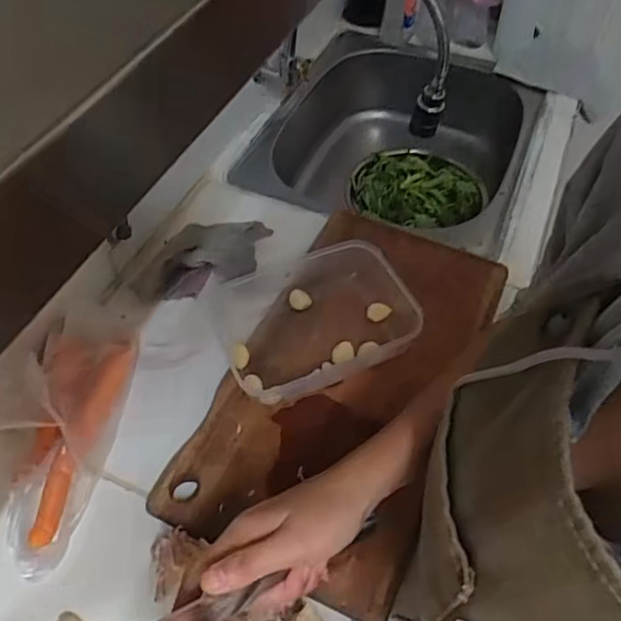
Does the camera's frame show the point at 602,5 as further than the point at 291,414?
Yes

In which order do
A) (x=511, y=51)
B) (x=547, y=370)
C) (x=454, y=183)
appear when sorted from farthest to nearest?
1. (x=511, y=51)
2. (x=454, y=183)
3. (x=547, y=370)

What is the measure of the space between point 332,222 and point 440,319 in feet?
0.578

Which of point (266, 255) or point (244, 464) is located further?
point (266, 255)

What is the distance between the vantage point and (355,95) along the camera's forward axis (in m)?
1.115

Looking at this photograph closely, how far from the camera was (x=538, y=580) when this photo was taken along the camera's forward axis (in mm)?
243

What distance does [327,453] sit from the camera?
54.8 centimetres

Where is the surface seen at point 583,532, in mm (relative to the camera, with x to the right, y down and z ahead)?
(100, 81, 210)

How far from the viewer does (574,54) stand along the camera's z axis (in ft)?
3.494

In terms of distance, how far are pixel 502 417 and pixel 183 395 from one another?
1.370 feet

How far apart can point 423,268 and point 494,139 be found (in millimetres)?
470

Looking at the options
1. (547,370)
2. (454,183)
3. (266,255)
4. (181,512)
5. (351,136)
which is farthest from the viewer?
(351,136)

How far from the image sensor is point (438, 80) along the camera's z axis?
0.767 meters

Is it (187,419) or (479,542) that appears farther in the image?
(187,419)

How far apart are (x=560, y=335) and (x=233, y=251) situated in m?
0.455

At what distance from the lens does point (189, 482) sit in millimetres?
541

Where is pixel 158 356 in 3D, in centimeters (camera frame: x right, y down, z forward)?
(-16.8, 5.0, 64.1)

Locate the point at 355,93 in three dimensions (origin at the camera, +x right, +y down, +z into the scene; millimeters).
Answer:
(86, -416, 1108)

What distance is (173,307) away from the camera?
67.0cm

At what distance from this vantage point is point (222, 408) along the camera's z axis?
0.559 metres

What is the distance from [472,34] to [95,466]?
0.968 metres

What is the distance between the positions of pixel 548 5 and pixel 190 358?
845 mm

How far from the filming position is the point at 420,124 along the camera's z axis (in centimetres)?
83.1
